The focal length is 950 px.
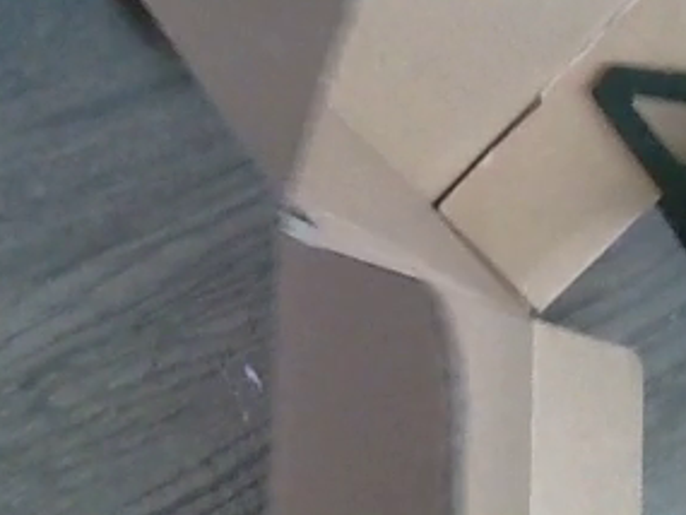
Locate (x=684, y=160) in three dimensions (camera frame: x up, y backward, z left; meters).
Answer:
(0.036, -0.357, -0.128)

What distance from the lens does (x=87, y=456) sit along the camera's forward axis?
388 mm

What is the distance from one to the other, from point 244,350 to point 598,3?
200mm

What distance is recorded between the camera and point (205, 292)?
1.370 feet

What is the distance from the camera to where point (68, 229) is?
16.38 inches

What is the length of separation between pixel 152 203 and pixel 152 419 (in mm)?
97

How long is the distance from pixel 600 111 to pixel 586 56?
0.073 ft

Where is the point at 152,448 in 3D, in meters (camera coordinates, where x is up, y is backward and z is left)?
(-0.081, -0.394, 0.080)

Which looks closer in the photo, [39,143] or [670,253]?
[39,143]

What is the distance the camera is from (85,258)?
0.41 m

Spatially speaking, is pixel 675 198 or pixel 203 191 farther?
pixel 203 191

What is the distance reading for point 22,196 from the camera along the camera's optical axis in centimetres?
41.7

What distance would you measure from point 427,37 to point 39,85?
0.702 feet

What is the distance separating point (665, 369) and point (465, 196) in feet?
0.49

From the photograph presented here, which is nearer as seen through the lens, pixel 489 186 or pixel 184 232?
pixel 489 186

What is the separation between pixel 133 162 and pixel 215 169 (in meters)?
0.04

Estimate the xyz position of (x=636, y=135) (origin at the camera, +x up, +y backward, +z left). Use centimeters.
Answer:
(4.4, -35.1, -10.8)

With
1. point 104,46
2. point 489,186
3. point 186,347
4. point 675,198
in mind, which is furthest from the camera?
point 104,46

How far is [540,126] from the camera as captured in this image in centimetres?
36.7

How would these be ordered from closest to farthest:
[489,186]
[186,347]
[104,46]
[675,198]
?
[675,198] → [489,186] → [186,347] → [104,46]

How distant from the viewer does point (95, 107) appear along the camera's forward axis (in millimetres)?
435

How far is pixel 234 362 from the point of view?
1.347 ft

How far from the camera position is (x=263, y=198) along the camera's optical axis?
1.430 ft
